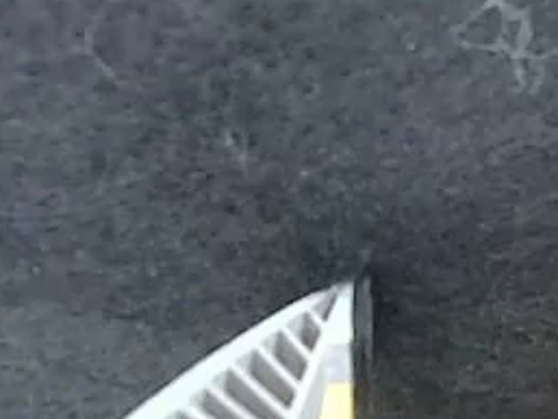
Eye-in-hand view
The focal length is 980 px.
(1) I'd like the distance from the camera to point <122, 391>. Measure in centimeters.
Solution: 12.6
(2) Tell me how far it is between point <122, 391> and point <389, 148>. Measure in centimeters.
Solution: 4.8
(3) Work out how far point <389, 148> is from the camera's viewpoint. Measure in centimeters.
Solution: 10.1
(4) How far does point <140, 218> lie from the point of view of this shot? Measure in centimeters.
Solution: 11.0
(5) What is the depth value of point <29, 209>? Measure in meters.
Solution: 0.111
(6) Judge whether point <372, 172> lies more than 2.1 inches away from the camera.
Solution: yes
